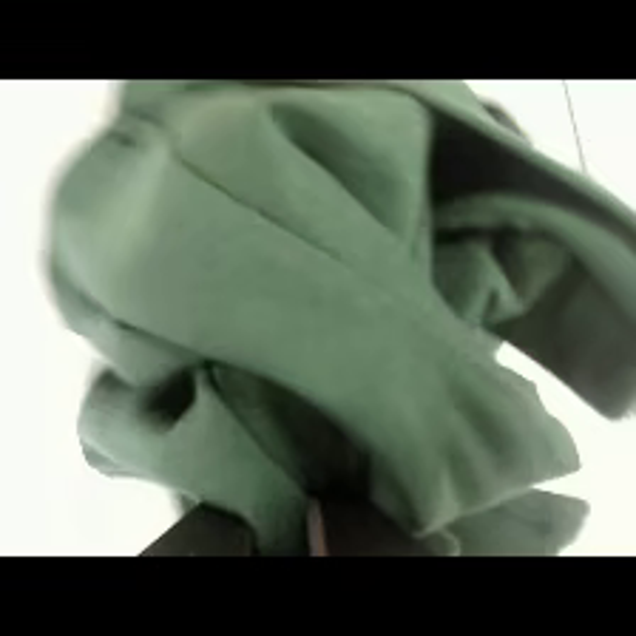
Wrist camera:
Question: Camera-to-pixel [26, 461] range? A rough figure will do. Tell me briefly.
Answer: Estimated at 34 cm.

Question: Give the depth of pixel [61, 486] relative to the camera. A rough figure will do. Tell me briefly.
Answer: 34 cm from the camera.

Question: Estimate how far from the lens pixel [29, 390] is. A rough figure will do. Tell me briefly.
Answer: 34 cm from the camera.

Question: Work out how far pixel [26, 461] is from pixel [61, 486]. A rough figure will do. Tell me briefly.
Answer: About 2 cm, straight-line.

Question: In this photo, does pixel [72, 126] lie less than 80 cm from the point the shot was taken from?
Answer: Yes

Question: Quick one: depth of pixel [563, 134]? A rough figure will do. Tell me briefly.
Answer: Roughly 33 cm from the viewpoint.

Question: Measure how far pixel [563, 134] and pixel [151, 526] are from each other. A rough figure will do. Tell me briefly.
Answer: Approximately 29 cm.

